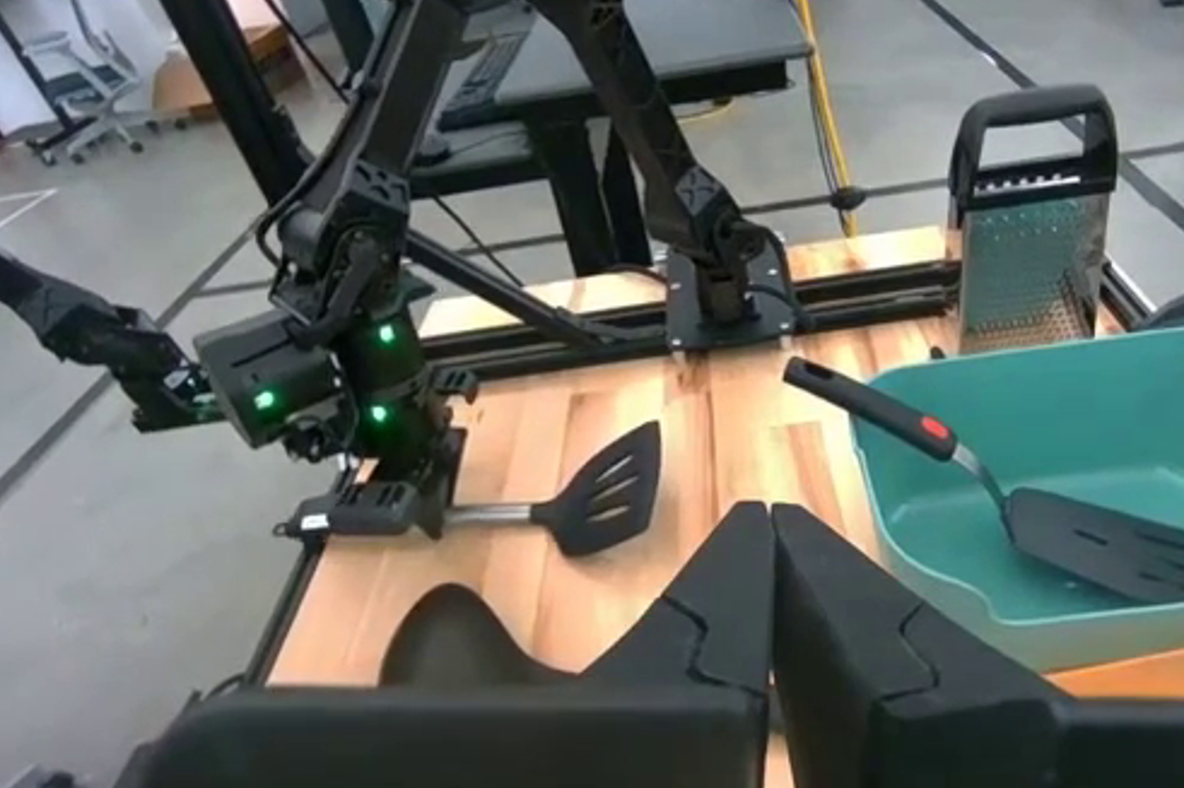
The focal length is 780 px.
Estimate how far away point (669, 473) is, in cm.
66.3
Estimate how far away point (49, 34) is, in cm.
499.5
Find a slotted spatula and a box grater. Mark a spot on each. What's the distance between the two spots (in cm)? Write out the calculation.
Slotted spatula: at (1141, 557), depth: about 50.0 cm
Box grater: at (1030, 206), depth: about 58.1 cm
Gap in the image plane: about 25.0 cm
Depth gap = 58.1 - 50.0 = 8.1 cm
Distance = sqrt(gap in the image plane^2 + depth gap^2) = sqrt(25.0^2 + 8.1^2) = 26.3 cm
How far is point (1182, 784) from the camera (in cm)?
3.4
